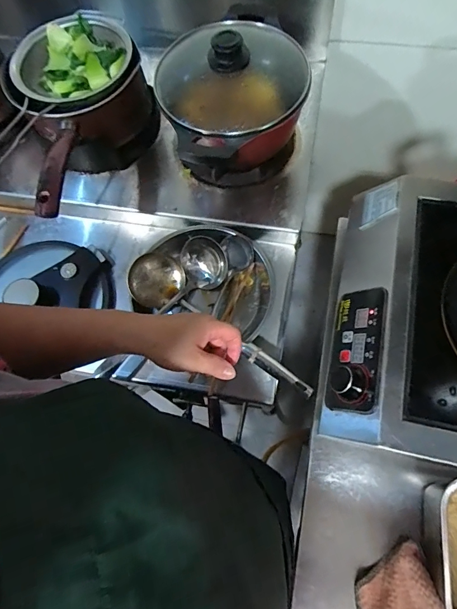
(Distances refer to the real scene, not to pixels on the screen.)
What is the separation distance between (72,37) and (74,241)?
1.174 ft

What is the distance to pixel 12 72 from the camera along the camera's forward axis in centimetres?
61.6

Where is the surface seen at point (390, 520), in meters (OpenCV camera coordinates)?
(0.215, 0.284, 0.490)

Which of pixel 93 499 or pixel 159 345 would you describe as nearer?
pixel 93 499

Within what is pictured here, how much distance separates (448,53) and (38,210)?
83.7cm

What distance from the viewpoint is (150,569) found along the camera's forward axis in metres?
0.221

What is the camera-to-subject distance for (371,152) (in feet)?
3.350

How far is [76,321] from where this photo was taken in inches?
15.38

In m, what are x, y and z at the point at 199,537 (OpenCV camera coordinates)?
(-0.018, 0.150, 0.249)

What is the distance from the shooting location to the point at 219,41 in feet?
1.775

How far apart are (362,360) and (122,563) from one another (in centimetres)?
34.2

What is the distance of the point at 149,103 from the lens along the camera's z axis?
26.93 inches

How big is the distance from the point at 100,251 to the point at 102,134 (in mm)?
204

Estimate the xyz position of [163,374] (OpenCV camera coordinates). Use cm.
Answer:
(-10.7, 11.6, 63.9)

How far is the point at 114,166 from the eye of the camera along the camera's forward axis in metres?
0.717

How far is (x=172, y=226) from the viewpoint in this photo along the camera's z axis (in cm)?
71.4

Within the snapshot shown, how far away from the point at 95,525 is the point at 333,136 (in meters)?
1.055

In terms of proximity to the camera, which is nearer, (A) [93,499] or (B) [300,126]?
(A) [93,499]

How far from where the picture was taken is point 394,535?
485 mm

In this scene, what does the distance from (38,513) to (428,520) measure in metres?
0.486

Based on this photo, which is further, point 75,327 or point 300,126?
point 300,126

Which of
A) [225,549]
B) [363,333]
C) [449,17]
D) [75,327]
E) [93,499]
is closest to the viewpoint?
[93,499]

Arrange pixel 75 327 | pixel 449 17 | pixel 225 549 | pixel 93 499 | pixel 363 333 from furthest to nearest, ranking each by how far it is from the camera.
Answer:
pixel 449 17 → pixel 363 333 → pixel 75 327 → pixel 225 549 → pixel 93 499
